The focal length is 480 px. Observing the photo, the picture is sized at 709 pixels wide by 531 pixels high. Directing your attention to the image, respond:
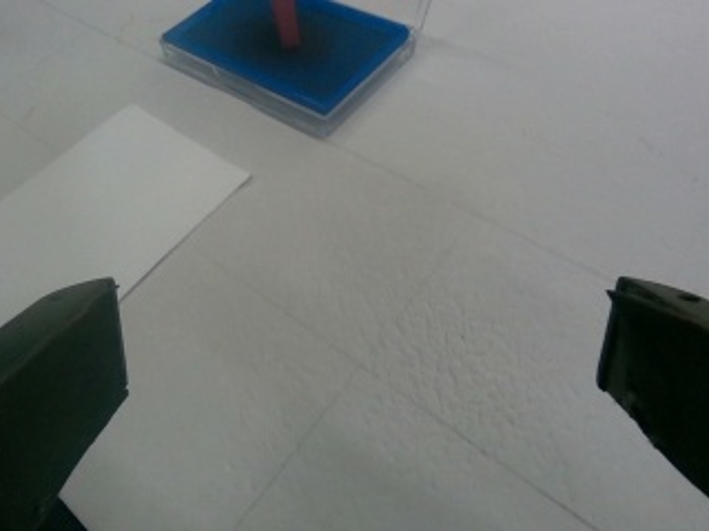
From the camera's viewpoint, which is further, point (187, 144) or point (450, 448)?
point (187, 144)

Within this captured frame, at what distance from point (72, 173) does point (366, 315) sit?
18.6 cm

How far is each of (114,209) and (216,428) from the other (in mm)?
132

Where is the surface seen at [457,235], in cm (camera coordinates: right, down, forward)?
(4.7, -1.4, 22.6)

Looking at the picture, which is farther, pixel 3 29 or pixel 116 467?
pixel 3 29

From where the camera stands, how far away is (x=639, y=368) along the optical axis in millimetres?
85

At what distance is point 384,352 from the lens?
19.7cm

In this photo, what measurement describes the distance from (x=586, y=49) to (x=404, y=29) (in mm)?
108

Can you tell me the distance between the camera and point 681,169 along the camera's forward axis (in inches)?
9.56

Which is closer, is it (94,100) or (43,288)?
(43,288)

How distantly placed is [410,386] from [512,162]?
128 mm

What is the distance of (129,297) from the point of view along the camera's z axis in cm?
21.4

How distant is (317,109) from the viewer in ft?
0.83

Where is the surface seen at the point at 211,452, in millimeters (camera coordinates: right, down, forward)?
(-54, 71, 178)

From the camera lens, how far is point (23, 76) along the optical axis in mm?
305

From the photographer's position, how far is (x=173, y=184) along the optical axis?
24.9 centimetres

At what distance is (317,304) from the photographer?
209 mm
